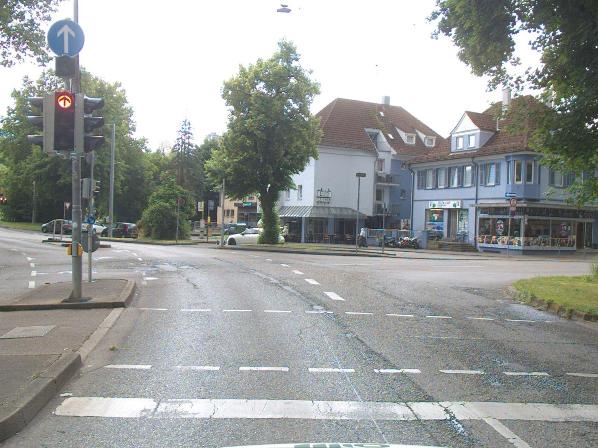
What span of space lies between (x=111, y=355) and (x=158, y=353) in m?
0.51

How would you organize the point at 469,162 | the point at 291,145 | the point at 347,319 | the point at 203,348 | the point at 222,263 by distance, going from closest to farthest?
the point at 203,348, the point at 347,319, the point at 222,263, the point at 291,145, the point at 469,162

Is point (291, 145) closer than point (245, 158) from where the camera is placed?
Yes

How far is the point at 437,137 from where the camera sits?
2585 inches

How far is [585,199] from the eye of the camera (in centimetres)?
1547

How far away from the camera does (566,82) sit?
1639 centimetres

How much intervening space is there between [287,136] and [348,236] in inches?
818

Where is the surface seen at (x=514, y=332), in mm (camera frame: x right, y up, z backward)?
(3236, -1549, -9017)

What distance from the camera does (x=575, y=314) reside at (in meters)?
10.8

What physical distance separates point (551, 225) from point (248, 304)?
38324 millimetres

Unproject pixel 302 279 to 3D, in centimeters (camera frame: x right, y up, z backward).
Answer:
(10, -144, -1644)

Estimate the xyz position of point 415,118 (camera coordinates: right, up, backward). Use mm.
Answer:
(12875, 11179, -66762)

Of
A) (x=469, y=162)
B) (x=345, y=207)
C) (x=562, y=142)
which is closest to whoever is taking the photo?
(x=562, y=142)

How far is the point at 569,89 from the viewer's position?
1704 cm

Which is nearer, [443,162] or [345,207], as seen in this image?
[443,162]

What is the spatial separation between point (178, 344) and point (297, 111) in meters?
28.2

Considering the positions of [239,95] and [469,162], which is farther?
[469,162]

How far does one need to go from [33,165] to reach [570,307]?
230ft

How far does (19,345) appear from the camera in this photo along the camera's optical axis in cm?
722

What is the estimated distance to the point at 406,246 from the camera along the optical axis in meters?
49.6

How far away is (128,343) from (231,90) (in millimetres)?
29772

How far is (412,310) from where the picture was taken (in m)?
11.0

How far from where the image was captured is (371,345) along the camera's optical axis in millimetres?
7582
